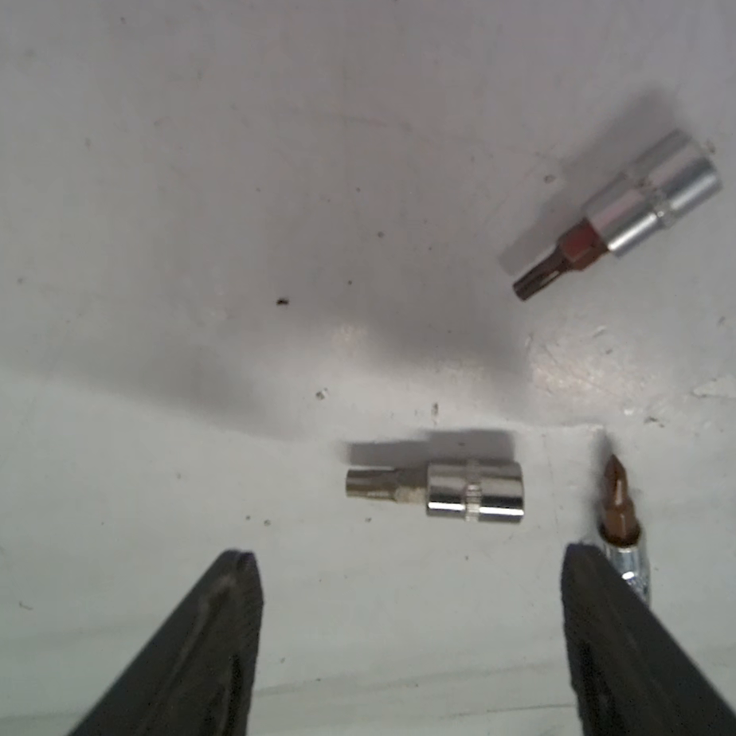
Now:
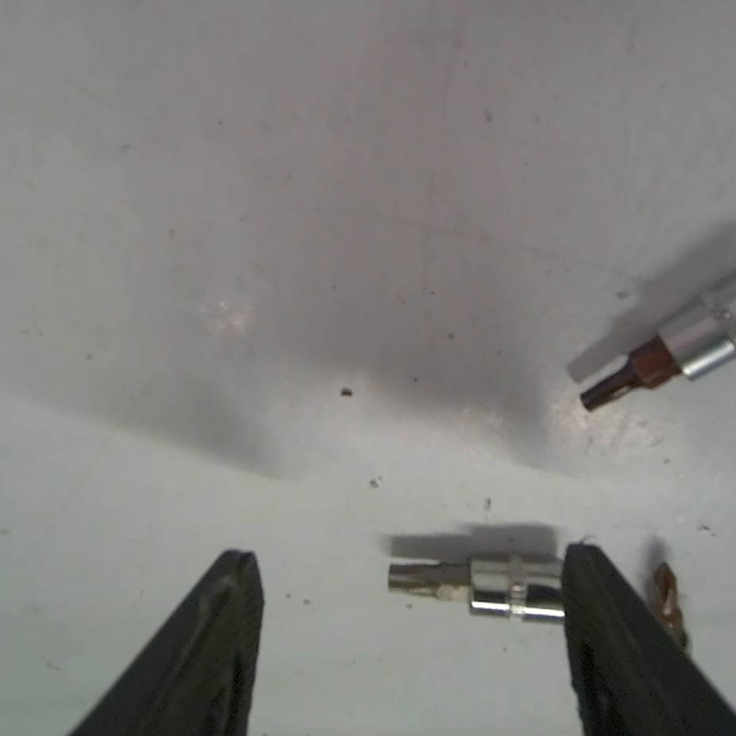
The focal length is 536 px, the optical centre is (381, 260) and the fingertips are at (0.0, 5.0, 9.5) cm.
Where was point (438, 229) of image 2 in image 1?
[356, 121]
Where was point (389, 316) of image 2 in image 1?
[317, 218]
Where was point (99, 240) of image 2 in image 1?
[15, 157]
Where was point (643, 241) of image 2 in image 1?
[564, 119]
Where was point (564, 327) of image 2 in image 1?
[492, 217]
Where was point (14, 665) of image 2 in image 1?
out of view
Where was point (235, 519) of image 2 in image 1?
[186, 442]
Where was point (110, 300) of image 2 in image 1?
[34, 220]
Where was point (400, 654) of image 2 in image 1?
[365, 568]
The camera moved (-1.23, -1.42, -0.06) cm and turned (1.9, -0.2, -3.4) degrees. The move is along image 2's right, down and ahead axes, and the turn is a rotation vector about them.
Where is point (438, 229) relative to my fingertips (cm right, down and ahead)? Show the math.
In image 1: (356, 121)
Lens distortion: small
With the camera's turn undone = (356, 121) rotated by (-1.9, 0.2, 3.4) degrees = (366, 139)
Shift in y = 139 - 229 = -90 px
Pixels from centre = 139 - 260 = -121 px
Depth = (focal length × move down - pixels from centre × move ahead) / shift = (536 × (-1.42) - (-121) × (-0.06)) / (-90) = (-761.12 - 7.26) / (-90) = -768.38 / (-90) = 8.5 cm
Right of the camera = (x - centre x) × depth / focal length = (438 - 381) × 8.5 / 536 = 0.9 cm
Down from the camera = (y - centre y) × depth / focal length = (229 - 260) × 8.5 / 536 = -0.5 cm
Offset = (right, down, depth) - fingertips = (0.9, -0.5, 8.5) - (0.0, 5.0, 9.5) = (0.9, -5.5, -1.0) cm
Between the fingers? no
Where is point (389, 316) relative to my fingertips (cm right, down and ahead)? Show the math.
In image 1: (317, 218)
Lens distortion: small
With the camera's turn undone = (317, 218) rotated by (-1.9, 0.2, 3.4) degrees = (321, 232)
Shift in y = 232 - 316 = -84 px
Pixels from centre = 232 - 260 = -28 px
Depth = (focal length × move down - pixels from centre × move ahead) / shift = (536 × (-1.42) - (-28) × (-0.06)) / (-84) = (-761.12 - 1.68) / (-84) = -762.8 / (-84) = 9.1 cm
Right of the camera = (x - centre x) × depth / focal length = (389 - 381) × 9.1 / 536 = 0.1 cm
Down from the camera = (y - centre y) × depth / focal length = (316 - 260) × 9.1 / 536 = 1.0 cm
Offset = (right, down, depth) - fingertips = (0.1, 1.0, 9.1) - (0.0, 5.0, 9.5) = (0.1, -4.0, -0.4) cm
Between the fingers? no
